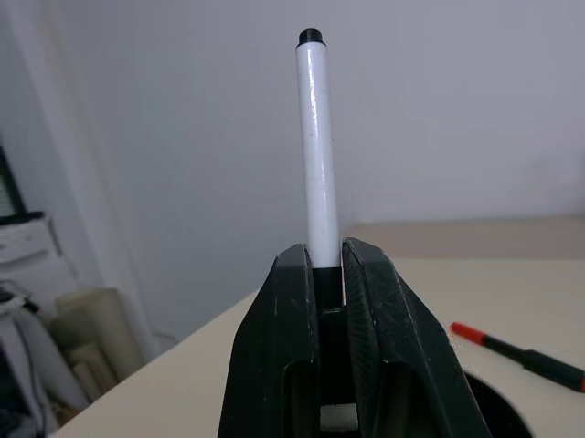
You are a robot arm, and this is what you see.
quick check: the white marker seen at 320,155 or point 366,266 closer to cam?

That would be point 366,266.

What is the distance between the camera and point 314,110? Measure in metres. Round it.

Looks like 0.10 metres.

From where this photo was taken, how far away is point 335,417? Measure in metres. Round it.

About 0.08 metres.

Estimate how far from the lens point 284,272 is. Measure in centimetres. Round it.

Somewhere near 8 centimetres.

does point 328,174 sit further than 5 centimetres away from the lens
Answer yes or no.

Yes

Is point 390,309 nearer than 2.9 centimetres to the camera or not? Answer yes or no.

No

